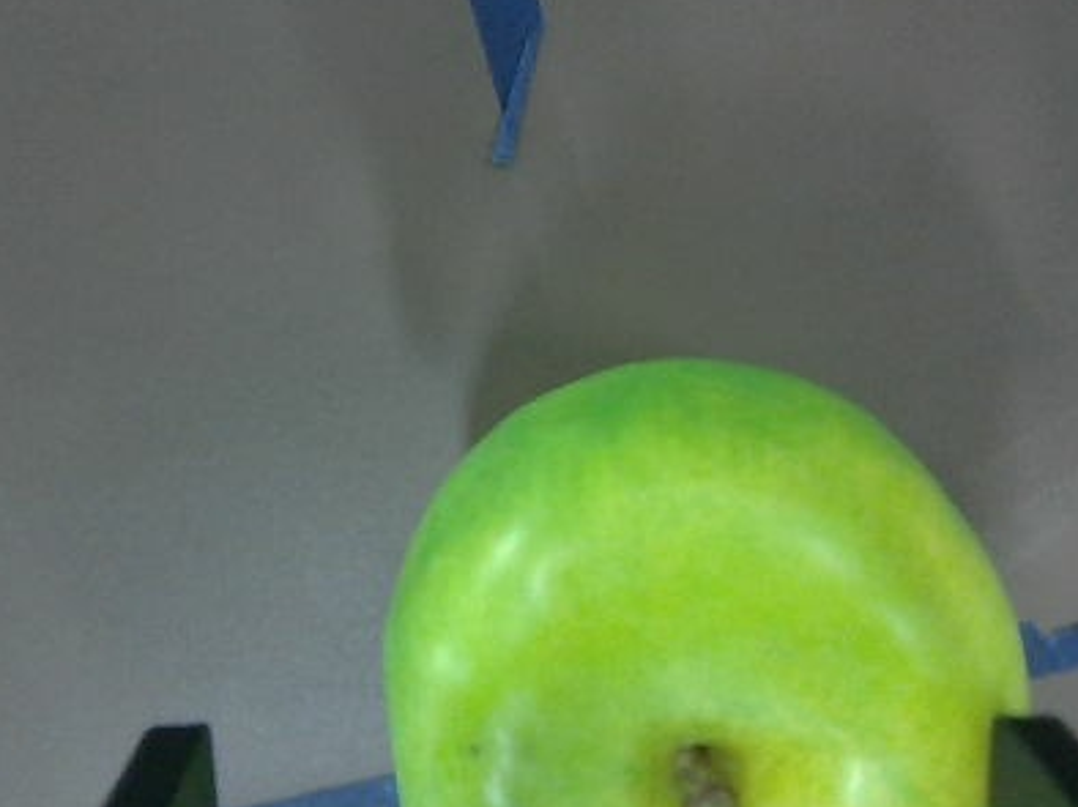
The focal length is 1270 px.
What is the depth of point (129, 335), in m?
0.205
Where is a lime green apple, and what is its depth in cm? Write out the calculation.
Position in the image: (701, 646)
Edges: (387, 652), (1021, 652)
Span in the image = 1021 − 387 = 634 px
Physical span ≈ 7.9 cm
Depth = focal length × physical span ÷ span in the image = 1270 × 7.9 ÷ 634 = 15.8 cm
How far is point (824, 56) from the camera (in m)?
0.187
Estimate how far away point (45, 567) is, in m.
0.214
